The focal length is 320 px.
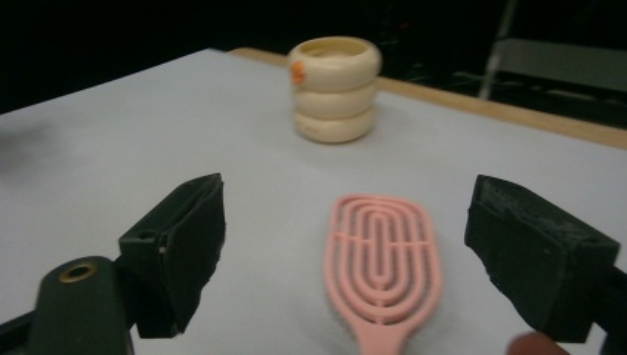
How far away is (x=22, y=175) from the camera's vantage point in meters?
0.36

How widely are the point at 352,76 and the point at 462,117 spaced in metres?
0.18

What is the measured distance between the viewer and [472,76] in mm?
1699

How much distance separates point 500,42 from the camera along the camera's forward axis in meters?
1.47

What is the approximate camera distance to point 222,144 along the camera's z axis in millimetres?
392

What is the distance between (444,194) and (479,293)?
10.4 centimetres

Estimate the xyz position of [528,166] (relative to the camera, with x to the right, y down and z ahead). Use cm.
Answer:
(22.2, -1.1, 32.8)

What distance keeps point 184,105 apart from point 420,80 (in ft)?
5.65

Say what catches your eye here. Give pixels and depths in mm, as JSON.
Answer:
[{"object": "hairbrush", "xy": [383, 256], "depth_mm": 214}]

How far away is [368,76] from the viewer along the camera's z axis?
34.2 centimetres

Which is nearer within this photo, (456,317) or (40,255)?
(456,317)

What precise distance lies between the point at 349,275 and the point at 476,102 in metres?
0.41

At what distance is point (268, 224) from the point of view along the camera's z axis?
28.3 cm

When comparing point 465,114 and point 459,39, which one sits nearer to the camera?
point 465,114

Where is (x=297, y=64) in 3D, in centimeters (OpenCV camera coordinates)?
(-1.6, -11.8, 33.6)

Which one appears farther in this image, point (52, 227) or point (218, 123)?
point (218, 123)

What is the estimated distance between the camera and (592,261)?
62 millimetres

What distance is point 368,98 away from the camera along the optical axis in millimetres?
357
